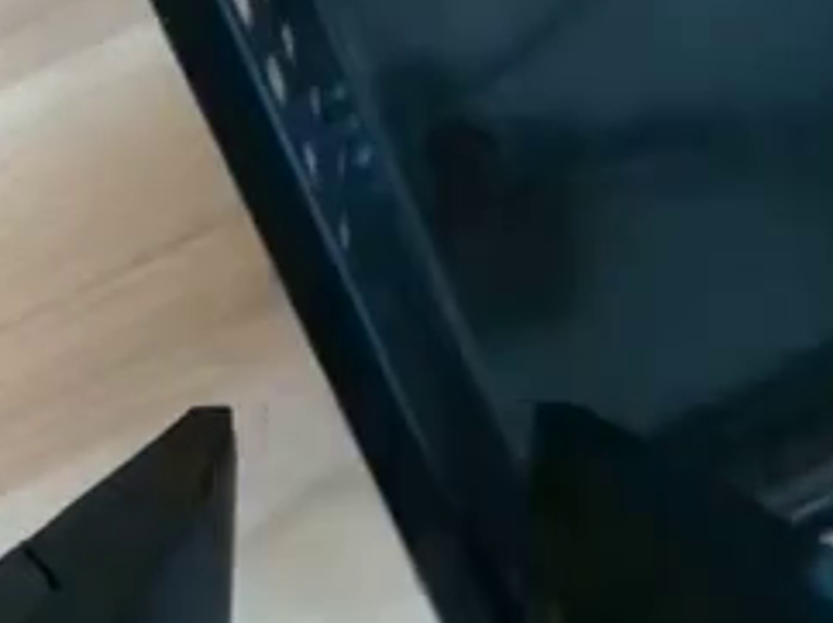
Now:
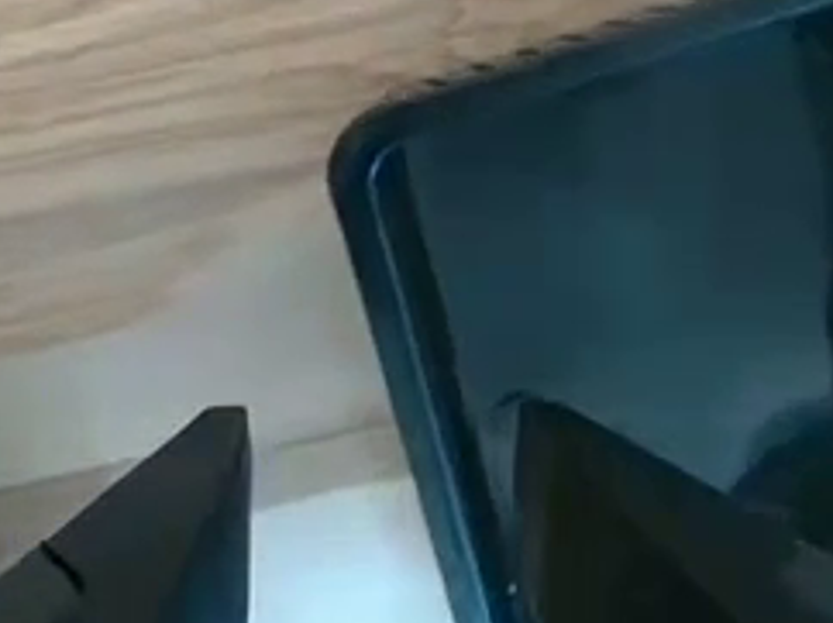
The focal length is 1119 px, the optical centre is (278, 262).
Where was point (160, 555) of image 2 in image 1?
on the gripper
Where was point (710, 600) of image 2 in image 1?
on the gripper
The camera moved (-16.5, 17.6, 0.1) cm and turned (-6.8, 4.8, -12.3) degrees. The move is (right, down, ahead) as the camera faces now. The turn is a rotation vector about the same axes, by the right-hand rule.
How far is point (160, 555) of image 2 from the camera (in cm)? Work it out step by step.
In image 1: it moves with the camera, so can't triangulate
Depth: about 7.3 cm
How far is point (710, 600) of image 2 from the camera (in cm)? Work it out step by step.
In image 1: it moves with the camera, so can't triangulate
Depth: about 6.8 cm
